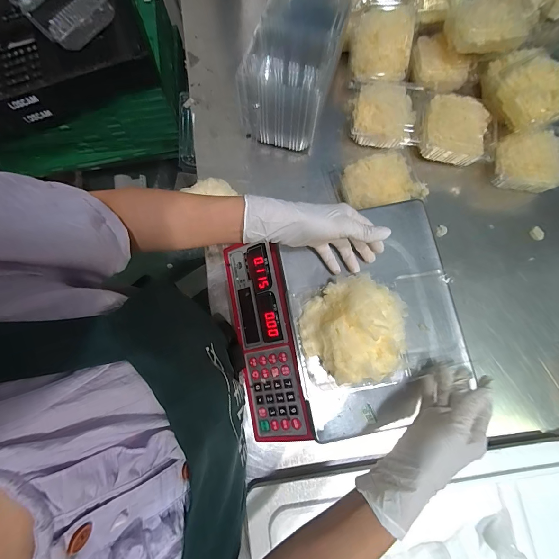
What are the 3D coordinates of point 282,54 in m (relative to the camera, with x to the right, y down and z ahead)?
(0.004, -0.373, 0.507)

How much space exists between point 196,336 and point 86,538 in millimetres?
175

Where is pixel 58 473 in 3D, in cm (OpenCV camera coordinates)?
(-11.3, 9.9, 15.6)

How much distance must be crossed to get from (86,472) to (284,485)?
0.354 meters

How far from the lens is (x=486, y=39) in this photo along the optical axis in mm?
488

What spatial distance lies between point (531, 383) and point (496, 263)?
205 mm

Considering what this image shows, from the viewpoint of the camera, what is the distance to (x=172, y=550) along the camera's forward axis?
0.206m

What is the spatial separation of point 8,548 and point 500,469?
0.554 m

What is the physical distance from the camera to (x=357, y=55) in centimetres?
55.0

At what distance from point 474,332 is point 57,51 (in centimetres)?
102.4

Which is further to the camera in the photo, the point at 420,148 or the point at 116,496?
the point at 420,148

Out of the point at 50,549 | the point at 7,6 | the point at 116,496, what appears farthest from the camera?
the point at 7,6

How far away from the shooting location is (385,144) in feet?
1.817

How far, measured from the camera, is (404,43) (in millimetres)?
530

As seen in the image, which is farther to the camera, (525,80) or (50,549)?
(525,80)

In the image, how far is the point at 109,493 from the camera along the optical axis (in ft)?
0.584

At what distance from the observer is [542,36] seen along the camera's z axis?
0.652 meters

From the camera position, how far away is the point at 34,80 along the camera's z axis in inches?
26.50

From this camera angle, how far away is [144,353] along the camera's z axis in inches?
8.51

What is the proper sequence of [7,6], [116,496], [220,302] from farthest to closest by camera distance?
[7,6], [220,302], [116,496]

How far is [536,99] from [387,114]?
214mm

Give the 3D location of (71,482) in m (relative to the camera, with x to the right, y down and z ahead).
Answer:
(-0.109, 0.106, 0.160)

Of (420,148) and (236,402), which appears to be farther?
(420,148)
